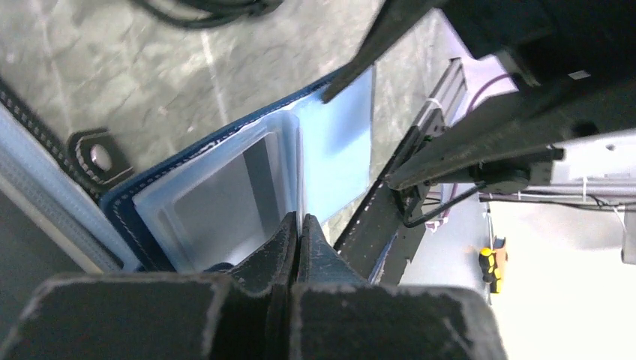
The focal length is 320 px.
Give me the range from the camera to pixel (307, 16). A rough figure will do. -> 26 cm
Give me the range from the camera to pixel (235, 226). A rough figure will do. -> 15 cm
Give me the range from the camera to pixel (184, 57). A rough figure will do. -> 18 cm
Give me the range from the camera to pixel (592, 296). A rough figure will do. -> 88 cm
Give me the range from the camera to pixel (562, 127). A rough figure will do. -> 12 cm
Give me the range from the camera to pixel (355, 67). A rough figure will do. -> 14 cm
